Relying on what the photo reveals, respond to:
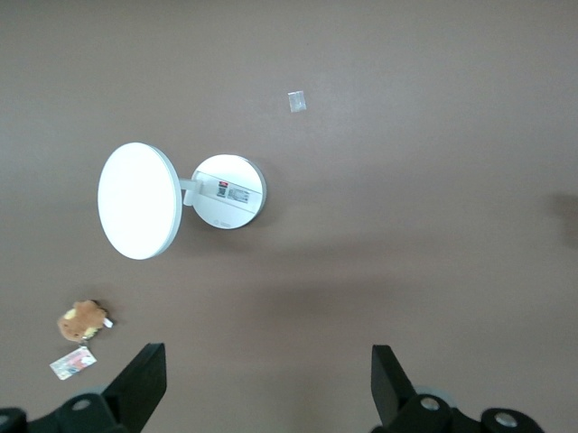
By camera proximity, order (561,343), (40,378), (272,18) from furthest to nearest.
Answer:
(40,378)
(561,343)
(272,18)

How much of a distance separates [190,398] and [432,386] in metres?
0.441

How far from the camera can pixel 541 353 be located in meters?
0.579

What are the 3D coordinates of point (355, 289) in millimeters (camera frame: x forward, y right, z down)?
(591, 107, 116)

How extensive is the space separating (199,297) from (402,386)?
55.0cm

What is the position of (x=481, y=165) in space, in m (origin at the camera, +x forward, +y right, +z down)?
(0.542, 0.296, -0.086)

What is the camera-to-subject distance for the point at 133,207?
13.67 inches

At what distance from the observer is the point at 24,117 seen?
1.961 ft

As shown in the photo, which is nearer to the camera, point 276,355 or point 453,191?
point 453,191

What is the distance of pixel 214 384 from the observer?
645mm

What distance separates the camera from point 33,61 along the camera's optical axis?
1.905 feet

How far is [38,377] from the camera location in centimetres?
67.8

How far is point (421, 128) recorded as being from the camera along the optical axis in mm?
542

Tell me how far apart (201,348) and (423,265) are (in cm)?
41.7

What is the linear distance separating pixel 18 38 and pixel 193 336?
1.919 ft

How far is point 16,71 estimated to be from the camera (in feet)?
1.923

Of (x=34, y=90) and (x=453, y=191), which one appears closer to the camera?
(x=453, y=191)

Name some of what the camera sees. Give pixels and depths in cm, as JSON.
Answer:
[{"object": "tag", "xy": [73, 363], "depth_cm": 65.1}, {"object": "disc", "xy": [177, 198], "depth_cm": 32.6}]
